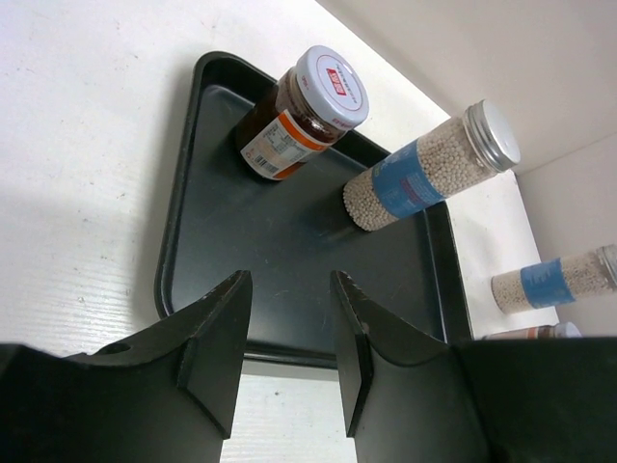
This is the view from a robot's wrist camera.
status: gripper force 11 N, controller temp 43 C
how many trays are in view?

There is one tray.

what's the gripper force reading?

11 N

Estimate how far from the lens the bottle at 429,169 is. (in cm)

30.6 centimetres.

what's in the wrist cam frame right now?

A black gripper is over a dark tray holding a dark jar with a white lid and a clear container of pale beads with a blue label, with more containers off to the right on a white surface.

